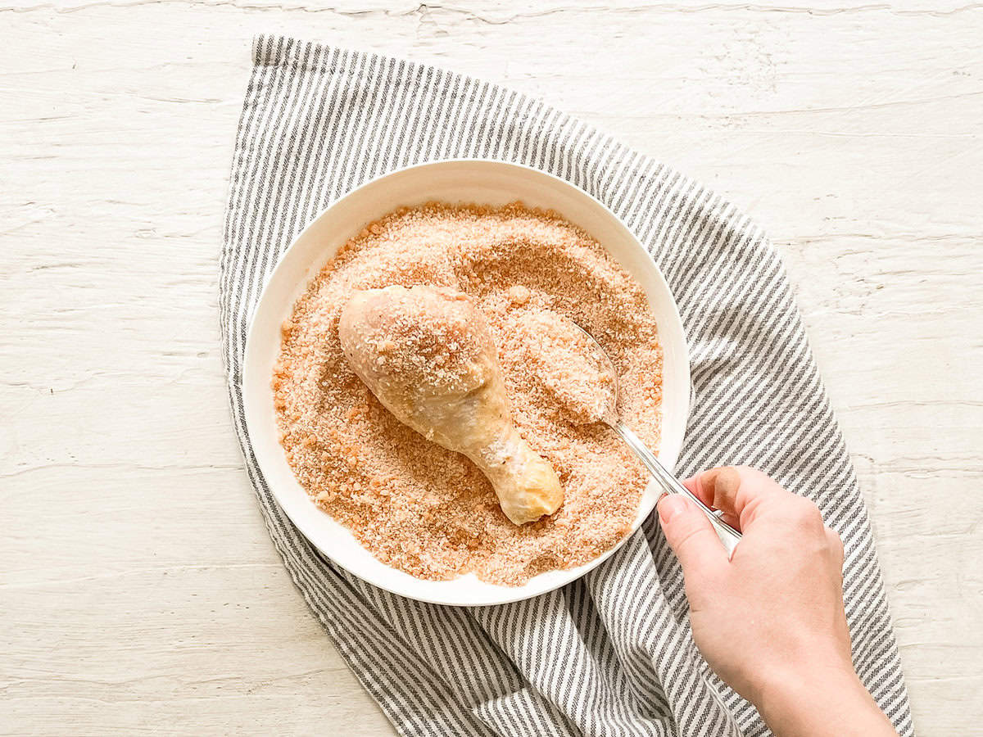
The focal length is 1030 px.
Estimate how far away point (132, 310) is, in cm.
51.7
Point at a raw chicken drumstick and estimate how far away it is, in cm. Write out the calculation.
Position in the image: (446, 386)
Opposite edges: (368, 290), (552, 512)
Size in pixels = √((552 - 368)² + (512 - 290)²) = 288 px
Actual size ≈ 12.6 cm
Depth = focal length × actual size / size in pixels = 1030 × 12.6 / 288 = 45.1 cm
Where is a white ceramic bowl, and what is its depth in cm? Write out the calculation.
Position in the image: (353, 222)
Opposite edges: (298, 525), (573, 187)
Size in pixels = √((573 - 298)² + (525 - 187)²) = 436 px
Actual size ≈ 20.3 cm
Depth = focal length × actual size / size in pixels = 1030 × 20.3 / 436 = 48.0 cm
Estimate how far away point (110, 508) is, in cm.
51.6
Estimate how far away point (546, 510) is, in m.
0.463
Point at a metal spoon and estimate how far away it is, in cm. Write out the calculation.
Position in the image: (649, 455)
Opposite edges: (574, 323), (729, 551)
Size in pixels = √((729 - 574)² + (551 - 323)²) = 276 px
Actual size ≈ 12.7 cm
Depth = focal length × actual size / size in pixels = 1030 × 12.7 / 276 = 47.4 cm
